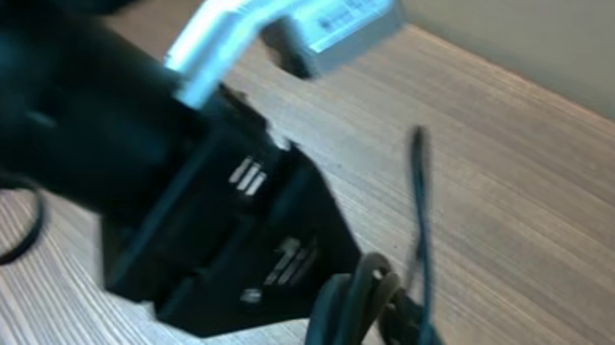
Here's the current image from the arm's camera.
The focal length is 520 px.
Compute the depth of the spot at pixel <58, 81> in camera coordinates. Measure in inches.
The depth is 5.6 in.
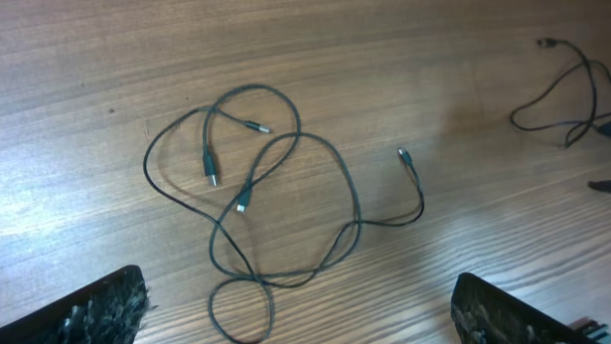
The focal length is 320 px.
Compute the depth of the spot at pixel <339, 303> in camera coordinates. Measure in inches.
The depth is 16.4 in.
